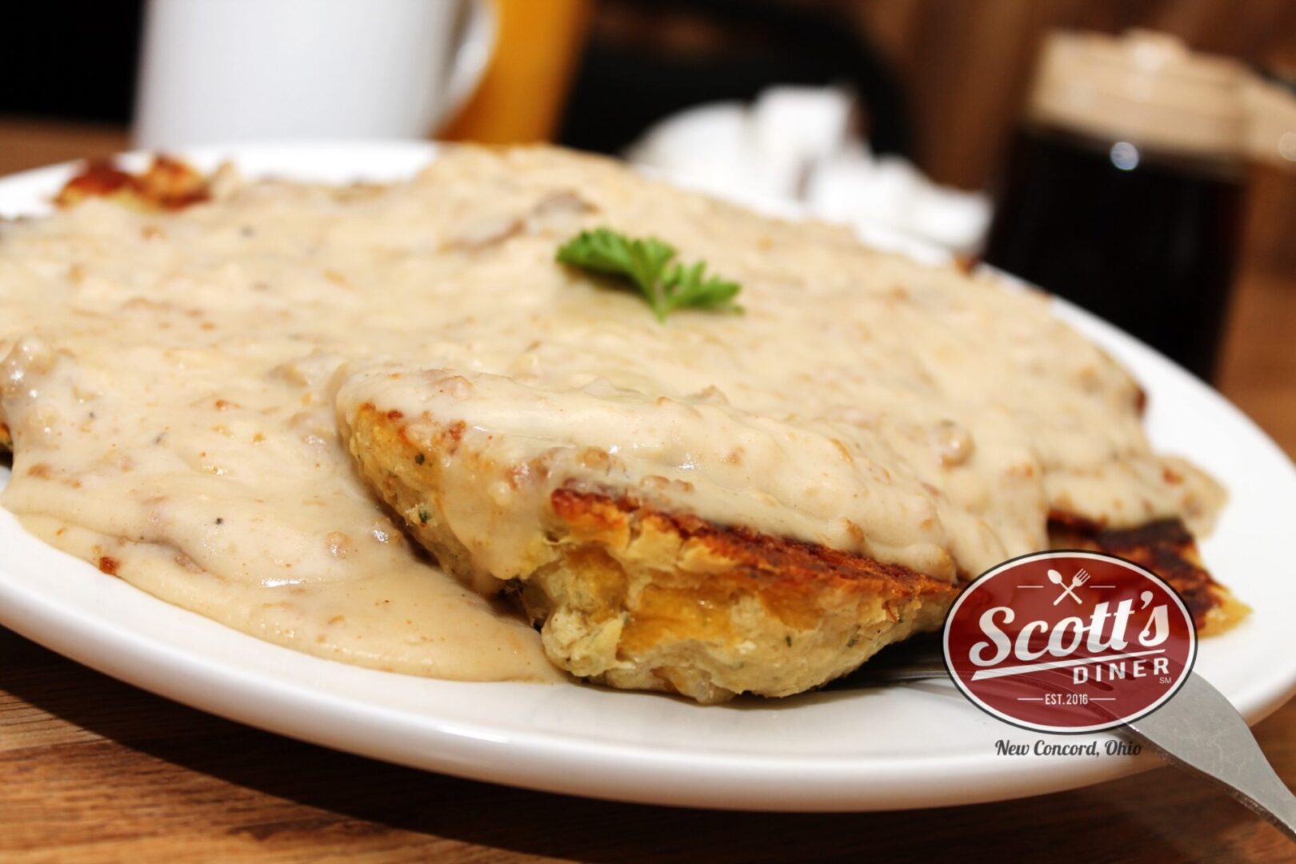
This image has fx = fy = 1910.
Operator: Which item takes up more length in the real world, the parsley garnish or the golden brown biscuit at pixel (664, 581)?
Robot: the golden brown biscuit
Operator: What distance is there between the golden brown biscuit at pixel (664, 581) and the parsley garnish at pixel (650, 271), in inches?
Robot: 3.6 inches
Operator: In this image, which is closer: the golden brown biscuit at pixel (664, 581) or the parsley garnish?
Robot: the golden brown biscuit
